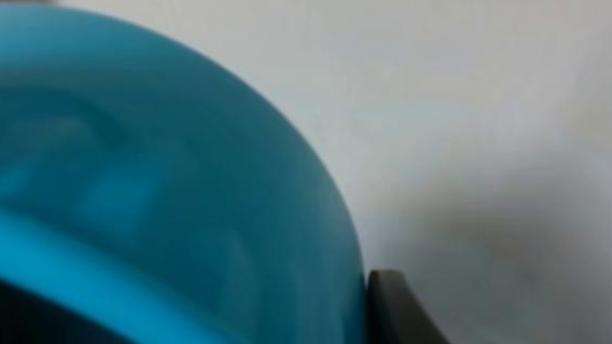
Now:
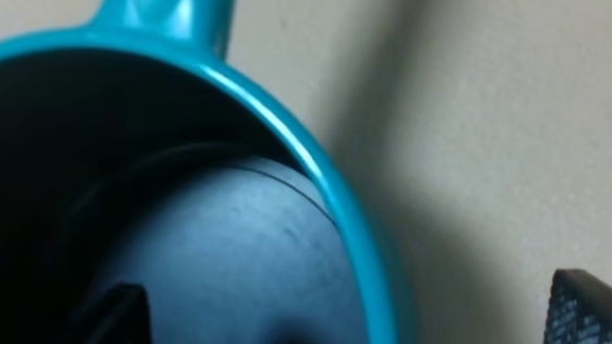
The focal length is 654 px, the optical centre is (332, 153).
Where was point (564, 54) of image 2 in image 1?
out of view
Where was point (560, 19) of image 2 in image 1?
out of view
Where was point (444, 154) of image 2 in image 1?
out of view
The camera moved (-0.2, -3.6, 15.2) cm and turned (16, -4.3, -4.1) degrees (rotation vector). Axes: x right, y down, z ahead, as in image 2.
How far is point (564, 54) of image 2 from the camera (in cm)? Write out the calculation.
Match in image 1: out of view, so can't triangulate
Depth by eye ≈ 14.7 cm
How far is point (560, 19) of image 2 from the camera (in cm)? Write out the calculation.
Match in image 1: out of view, so can't triangulate
Depth by eye ≈ 14.8 cm
